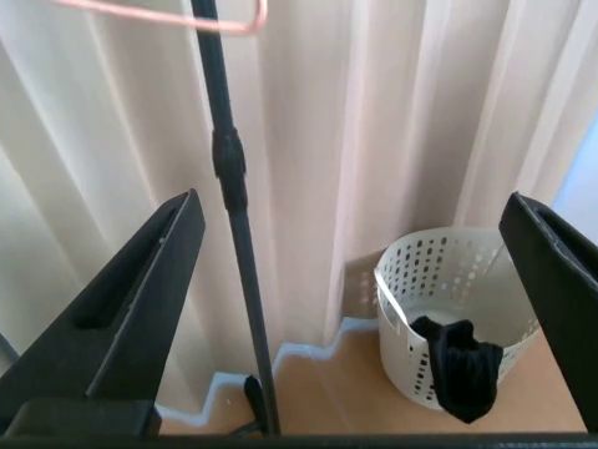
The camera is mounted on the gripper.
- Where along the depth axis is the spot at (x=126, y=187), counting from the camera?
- From the viewpoint of this photo, the spot at (x=126, y=187) is 0.648 metres away.
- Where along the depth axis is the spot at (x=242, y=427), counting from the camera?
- From the viewpoint of this photo, the spot at (x=242, y=427) is 1.033 metres away.
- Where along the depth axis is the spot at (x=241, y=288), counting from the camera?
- From the viewpoint of this photo, the spot at (x=241, y=288) is 0.835 metres away.
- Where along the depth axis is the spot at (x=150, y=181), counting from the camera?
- From the viewpoint of this photo, the spot at (x=150, y=181) is 0.683 metres away.
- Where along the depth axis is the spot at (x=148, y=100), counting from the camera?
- From the viewpoint of this photo, the spot at (x=148, y=100) is 0.590 metres away.
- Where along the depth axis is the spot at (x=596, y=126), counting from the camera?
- From the viewpoint of this photo, the spot at (x=596, y=126) is 1.026 metres away.
